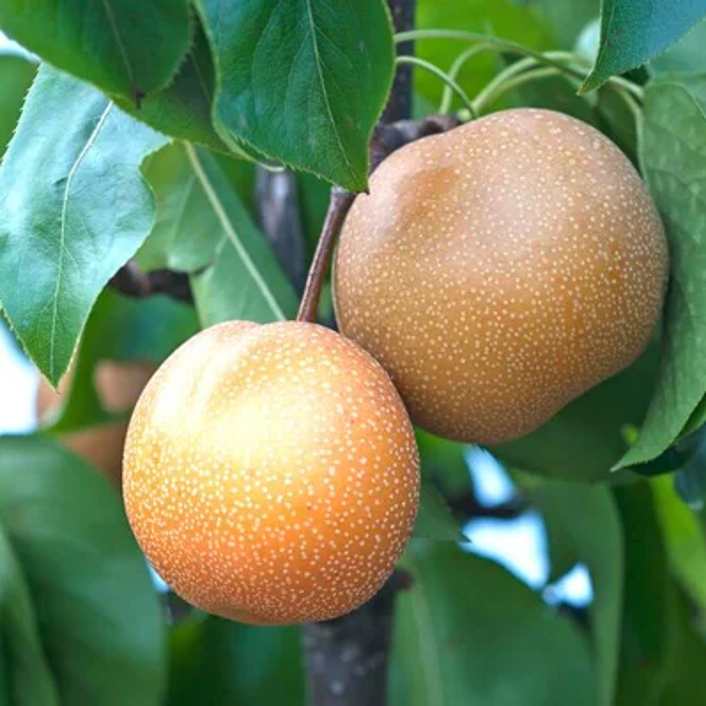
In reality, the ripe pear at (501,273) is eight centimetres wide.
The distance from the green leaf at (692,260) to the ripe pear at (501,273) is five centimetres.
